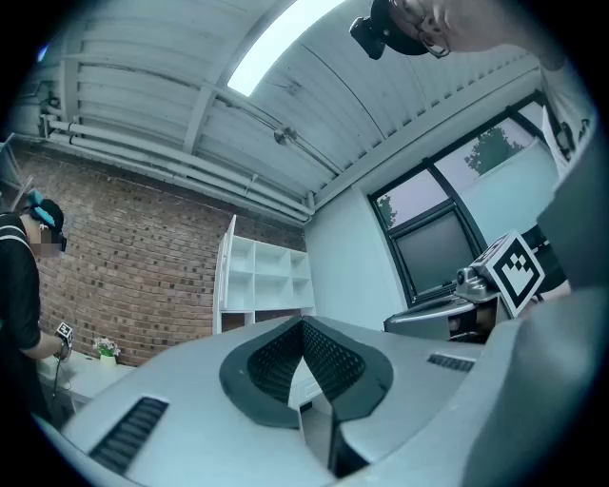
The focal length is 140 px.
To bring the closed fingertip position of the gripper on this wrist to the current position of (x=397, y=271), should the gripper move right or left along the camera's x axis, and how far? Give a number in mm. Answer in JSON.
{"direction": "right", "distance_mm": 996}

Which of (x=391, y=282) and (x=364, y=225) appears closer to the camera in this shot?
(x=391, y=282)

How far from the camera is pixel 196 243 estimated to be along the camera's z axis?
4.122ft

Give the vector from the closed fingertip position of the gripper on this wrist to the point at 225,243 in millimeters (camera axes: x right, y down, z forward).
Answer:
(-688, -46, 1014)

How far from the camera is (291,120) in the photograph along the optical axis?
125.6 cm

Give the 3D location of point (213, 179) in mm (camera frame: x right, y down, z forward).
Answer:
(-999, -696, 1335)

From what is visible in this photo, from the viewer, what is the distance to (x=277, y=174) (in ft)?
6.16

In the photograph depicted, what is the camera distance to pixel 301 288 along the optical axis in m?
1.73

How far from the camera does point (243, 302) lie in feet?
4.17

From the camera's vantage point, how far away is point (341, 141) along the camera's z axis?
60.15 inches

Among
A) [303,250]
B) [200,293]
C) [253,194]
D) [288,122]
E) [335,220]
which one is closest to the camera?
[200,293]

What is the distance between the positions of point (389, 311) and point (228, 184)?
2.19 metres

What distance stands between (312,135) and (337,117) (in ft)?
1.14

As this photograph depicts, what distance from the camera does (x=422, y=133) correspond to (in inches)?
45.84

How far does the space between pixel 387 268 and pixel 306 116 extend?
1816mm

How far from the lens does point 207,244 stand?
4.374 feet

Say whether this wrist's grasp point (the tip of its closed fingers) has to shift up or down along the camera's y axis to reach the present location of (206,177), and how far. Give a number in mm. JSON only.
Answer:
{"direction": "up", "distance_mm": 760}

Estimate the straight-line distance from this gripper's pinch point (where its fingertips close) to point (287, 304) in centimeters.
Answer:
146.8

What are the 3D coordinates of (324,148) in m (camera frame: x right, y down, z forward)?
(0.244, -1.185, 1.608)

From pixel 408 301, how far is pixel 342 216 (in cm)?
136.4

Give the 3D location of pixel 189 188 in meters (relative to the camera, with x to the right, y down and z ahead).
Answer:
(-1.377, -0.648, 1.382)

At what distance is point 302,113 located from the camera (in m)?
1.21

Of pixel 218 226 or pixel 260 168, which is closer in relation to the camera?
pixel 218 226

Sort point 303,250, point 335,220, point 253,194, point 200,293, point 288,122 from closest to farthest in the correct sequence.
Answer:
point 200,293 < point 288,122 < point 253,194 < point 335,220 < point 303,250

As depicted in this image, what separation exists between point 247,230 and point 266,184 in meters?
0.78

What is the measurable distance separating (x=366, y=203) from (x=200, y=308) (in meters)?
2.15

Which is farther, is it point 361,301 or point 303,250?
point 303,250
